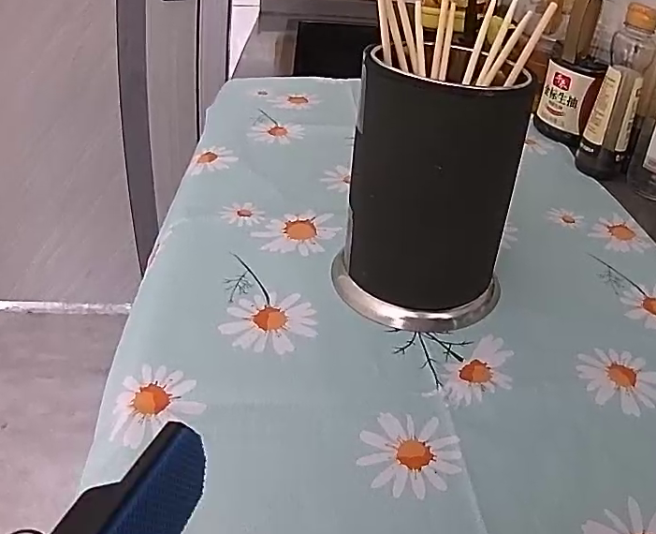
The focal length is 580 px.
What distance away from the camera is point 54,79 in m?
1.246

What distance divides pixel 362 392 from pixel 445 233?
105 mm

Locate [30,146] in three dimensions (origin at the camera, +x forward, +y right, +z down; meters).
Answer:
(1.342, -0.786, -0.302)

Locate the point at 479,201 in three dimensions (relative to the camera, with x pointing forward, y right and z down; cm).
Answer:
(33.0, 8.8, -3.8)

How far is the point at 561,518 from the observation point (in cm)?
25.5

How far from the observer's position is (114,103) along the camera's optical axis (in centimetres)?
129.6

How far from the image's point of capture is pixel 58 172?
139.1 cm

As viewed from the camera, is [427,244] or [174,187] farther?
[174,187]

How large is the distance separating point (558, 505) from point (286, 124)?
0.499 m

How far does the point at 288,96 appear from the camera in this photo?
71.8cm

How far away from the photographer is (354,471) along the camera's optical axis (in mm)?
281

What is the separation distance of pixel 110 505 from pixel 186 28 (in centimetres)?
128.8

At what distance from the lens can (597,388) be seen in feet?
1.073

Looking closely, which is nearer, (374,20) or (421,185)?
(421,185)

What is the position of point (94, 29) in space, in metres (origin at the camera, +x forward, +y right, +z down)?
(1.188, -0.562, -0.535)

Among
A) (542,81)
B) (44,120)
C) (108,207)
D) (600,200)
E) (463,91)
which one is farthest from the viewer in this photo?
(108,207)

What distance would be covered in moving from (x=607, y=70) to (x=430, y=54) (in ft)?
1.116

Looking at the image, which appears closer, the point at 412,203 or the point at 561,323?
the point at 412,203

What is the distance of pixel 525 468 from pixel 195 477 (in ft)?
0.734

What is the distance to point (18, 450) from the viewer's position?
1257 millimetres

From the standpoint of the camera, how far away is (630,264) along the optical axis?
442 millimetres

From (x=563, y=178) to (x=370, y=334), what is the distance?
33.1 centimetres

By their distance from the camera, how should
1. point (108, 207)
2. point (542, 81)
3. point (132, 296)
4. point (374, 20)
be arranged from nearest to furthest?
1. point (542, 81)
2. point (374, 20)
3. point (108, 207)
4. point (132, 296)
